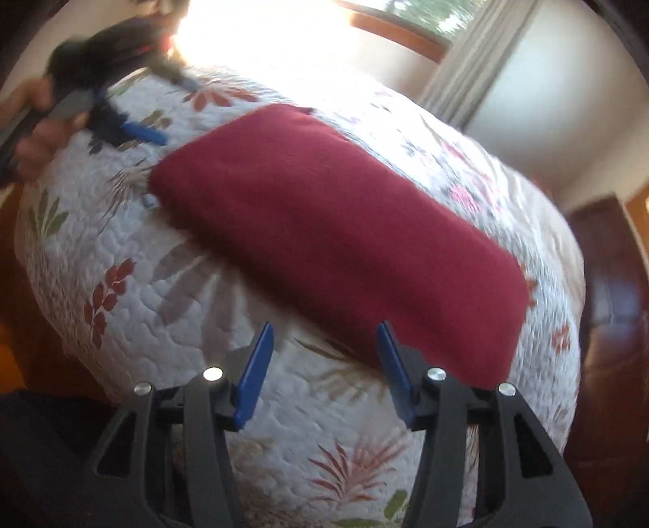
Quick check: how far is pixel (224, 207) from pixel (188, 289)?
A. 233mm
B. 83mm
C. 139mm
B.

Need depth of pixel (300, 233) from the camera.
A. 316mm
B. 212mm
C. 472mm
B.

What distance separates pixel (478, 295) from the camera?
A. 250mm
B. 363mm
A.

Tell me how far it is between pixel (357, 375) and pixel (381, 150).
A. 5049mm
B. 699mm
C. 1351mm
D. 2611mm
B.

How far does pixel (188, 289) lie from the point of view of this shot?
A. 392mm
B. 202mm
B.

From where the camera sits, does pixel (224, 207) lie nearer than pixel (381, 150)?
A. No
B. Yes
B.

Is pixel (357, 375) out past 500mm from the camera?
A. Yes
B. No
B.

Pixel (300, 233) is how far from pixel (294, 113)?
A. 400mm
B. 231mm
B.

